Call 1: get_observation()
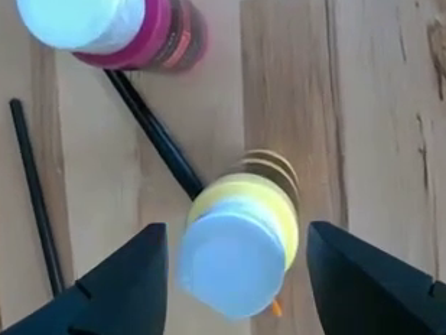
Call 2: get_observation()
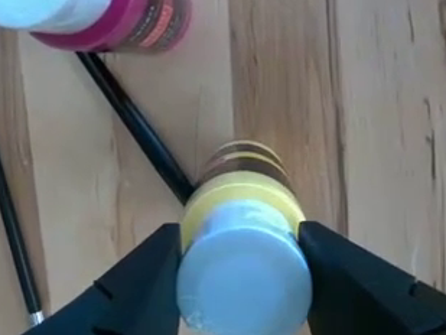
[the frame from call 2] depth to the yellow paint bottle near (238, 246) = 90 millimetres
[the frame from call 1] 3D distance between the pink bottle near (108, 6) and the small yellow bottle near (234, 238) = 63 millimetres
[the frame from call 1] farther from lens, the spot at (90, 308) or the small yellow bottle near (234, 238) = the small yellow bottle near (234, 238)
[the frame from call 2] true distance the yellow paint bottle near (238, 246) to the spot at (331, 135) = 104 millimetres
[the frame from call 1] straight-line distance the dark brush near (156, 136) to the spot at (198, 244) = 106 millimetres
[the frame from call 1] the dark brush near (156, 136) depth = 211 millimetres
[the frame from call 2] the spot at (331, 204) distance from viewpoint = 189 millimetres
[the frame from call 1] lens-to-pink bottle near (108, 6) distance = 110 millimetres
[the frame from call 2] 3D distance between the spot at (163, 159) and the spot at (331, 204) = 69 millimetres
